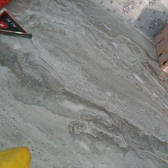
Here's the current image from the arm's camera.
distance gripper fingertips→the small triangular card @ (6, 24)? 28.4 cm.
